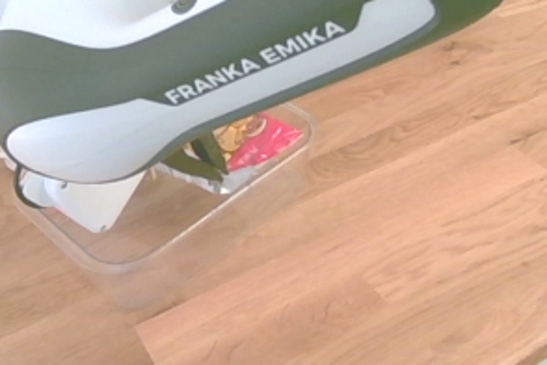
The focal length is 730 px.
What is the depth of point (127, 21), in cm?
32.9
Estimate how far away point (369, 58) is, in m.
0.28
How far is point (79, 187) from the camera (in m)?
0.51
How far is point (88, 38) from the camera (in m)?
0.32
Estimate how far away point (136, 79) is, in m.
0.30
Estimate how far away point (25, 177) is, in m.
0.49
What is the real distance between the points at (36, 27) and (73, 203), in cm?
21.3
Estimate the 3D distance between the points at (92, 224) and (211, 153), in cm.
13.1
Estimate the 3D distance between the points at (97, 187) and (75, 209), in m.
0.02
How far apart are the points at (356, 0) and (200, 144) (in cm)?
36.4
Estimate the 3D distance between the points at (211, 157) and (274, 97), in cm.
32.3
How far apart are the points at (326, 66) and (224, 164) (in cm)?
36.1
